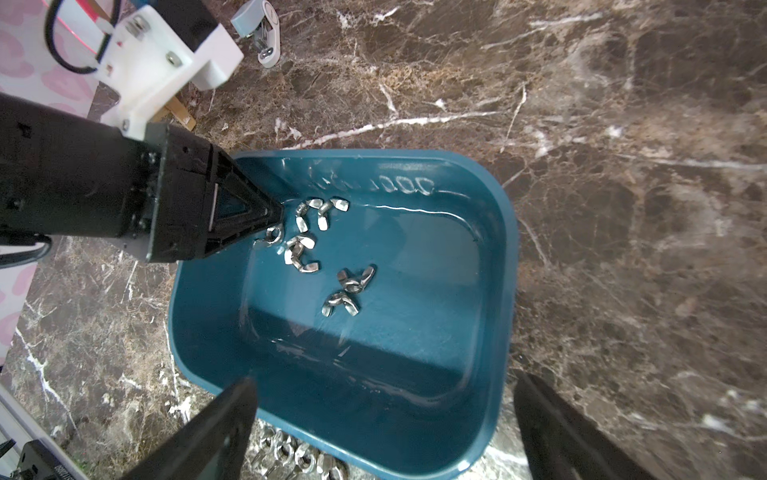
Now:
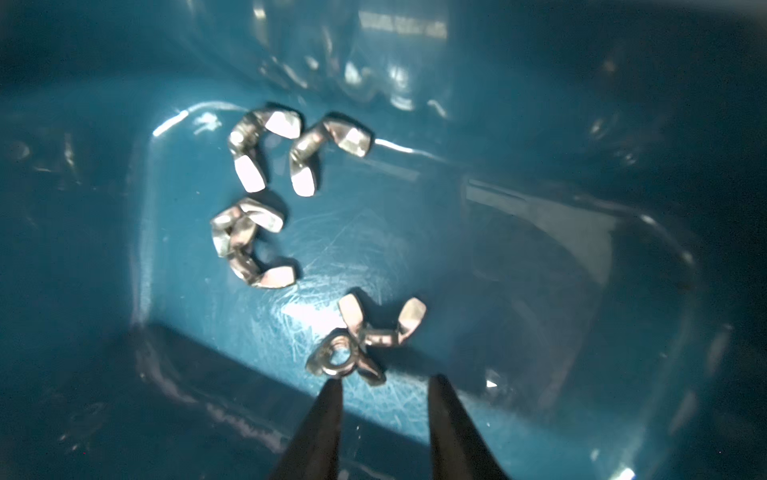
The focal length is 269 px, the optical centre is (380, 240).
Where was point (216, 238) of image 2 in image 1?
[285, 254]
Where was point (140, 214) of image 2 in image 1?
[254, 248]
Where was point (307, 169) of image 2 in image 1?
[324, 218]
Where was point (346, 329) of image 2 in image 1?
[340, 287]
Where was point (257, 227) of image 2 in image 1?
[303, 247]
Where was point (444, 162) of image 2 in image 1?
[376, 208]
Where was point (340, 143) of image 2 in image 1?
[337, 206]
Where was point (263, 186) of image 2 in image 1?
[306, 229]
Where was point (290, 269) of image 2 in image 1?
[316, 263]
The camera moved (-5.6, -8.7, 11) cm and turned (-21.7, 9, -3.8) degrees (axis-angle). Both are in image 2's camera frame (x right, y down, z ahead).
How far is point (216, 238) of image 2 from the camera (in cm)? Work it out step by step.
Same point in image 1: (285, 254)
Lens distortion: small
Without the rotation = (285, 254) rotated by (21.7, -9, 3.8) degrees = (229, 137)
Parallax in y = 137 - 238 = -101 px
Pixels from centre = 137 - 240 = -103 px
Depth = (focal length * move down - pixels from centre * move ahead) / parallax = (269 * (-8.7) - (-103) * 11) / (-101) = (-2340.3 - (-1133)) / (-101) = -1207.3 / (-101) = 12.0 cm
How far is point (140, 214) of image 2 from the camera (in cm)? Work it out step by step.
Same point in image 1: (254, 248)
Lens distortion: small
Without the rotation = (254, 248) rotated by (21.7, -9, 3.8) degrees = (189, 126)
Parallax in y = 126 - 214 = -88 px
Pixels from centre = 126 - 240 = -114 px
Depth = (focal length * move down - pixels from centre * move ahead) / parallax = (269 * (-8.7) - (-114) * 11) / (-88) = (-2340.3 - (-1254)) / (-88) = -1086.3 / (-88) = 12.3 cm
